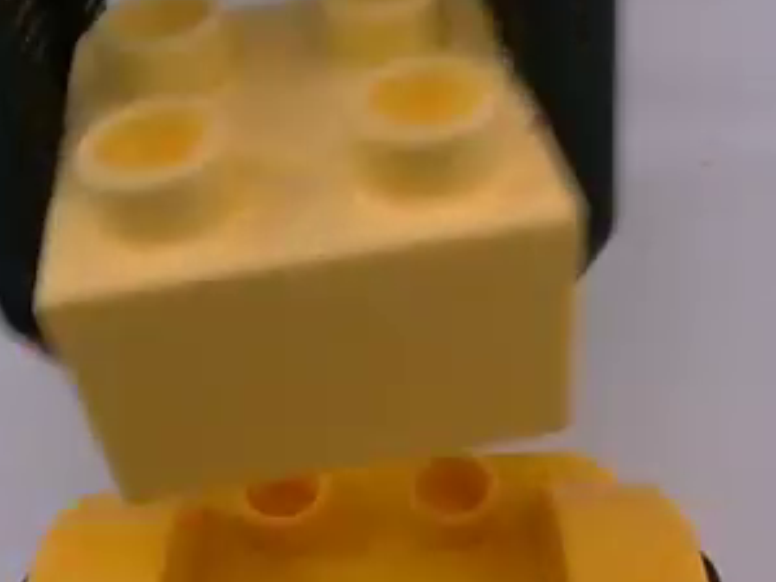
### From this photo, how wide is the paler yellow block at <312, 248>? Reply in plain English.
The span of the paler yellow block at <312, 248> from edge to edge is 3.3 centimeters.

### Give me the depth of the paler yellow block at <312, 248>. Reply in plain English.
Relative to the camera, the paler yellow block at <312, 248> sits at a depth of 6.1 centimeters.

